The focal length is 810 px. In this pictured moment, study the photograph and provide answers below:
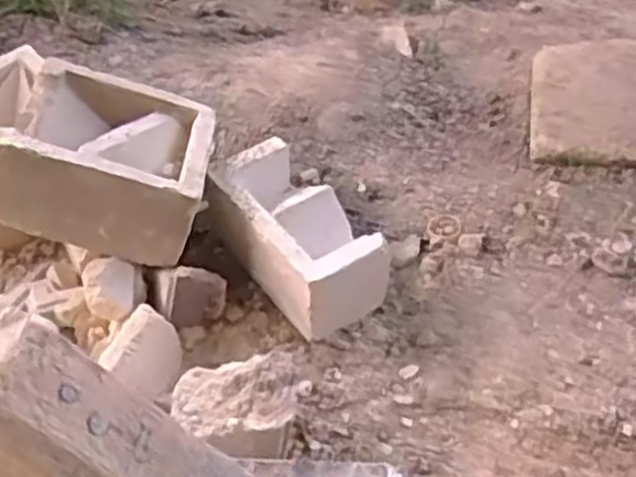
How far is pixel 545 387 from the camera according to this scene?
0.779 meters

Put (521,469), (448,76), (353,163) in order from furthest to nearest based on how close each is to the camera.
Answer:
1. (448,76)
2. (353,163)
3. (521,469)

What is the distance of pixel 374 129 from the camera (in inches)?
40.85

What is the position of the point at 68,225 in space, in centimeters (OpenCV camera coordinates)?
(-25.0, -1.3, 80.0)

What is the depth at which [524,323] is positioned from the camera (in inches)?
32.79

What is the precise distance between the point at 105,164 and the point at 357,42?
0.538 meters

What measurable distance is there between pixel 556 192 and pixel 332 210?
10.71 inches

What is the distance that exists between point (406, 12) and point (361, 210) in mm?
594

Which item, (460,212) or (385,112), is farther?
(385,112)

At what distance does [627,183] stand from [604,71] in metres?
0.152

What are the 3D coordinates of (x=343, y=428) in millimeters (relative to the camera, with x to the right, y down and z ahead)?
(24, 180, 766)

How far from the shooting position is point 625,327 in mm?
815

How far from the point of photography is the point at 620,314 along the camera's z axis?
82.5cm

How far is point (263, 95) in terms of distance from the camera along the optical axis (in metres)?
1.067

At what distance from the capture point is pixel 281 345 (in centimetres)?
83.9

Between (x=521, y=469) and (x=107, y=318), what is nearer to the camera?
(x=521, y=469)

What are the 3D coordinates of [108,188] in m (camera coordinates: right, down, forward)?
(-0.202, -0.048, 0.773)

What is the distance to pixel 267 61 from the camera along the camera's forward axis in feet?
3.791

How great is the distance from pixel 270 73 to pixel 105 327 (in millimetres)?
453

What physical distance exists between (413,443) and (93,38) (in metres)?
0.779

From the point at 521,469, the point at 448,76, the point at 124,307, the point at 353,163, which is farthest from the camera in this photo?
the point at 448,76

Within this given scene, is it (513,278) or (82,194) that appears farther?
(513,278)

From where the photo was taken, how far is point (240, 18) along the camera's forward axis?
145.0cm
